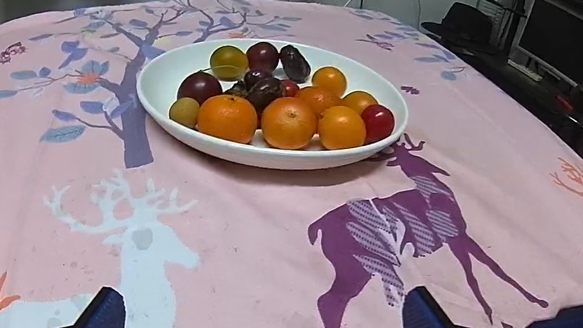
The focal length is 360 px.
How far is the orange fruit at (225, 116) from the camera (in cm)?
27.0
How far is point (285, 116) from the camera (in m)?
0.265
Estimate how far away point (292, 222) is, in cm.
23.2
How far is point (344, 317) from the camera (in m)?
0.186
